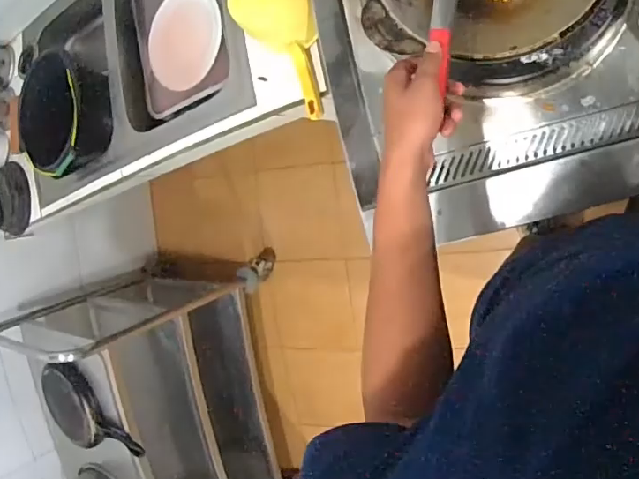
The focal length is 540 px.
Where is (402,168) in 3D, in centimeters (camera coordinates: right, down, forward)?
(7.7, -6.5, 49.6)

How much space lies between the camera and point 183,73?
105.6 centimetres

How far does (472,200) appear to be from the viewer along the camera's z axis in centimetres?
73.8

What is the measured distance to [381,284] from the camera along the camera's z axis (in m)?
0.50

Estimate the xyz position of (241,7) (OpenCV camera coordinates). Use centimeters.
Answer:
(-14.0, -34.2, 77.9)

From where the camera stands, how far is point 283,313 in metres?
1.82

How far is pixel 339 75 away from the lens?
79.4 cm

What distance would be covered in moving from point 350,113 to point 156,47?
0.55m

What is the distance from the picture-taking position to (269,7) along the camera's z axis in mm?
775

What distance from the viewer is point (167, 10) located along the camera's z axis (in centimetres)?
105.6

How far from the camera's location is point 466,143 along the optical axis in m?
0.75

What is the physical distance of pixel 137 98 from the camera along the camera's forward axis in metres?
1.12

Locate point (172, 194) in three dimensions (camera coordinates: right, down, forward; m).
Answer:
(-0.543, -0.146, 1.924)
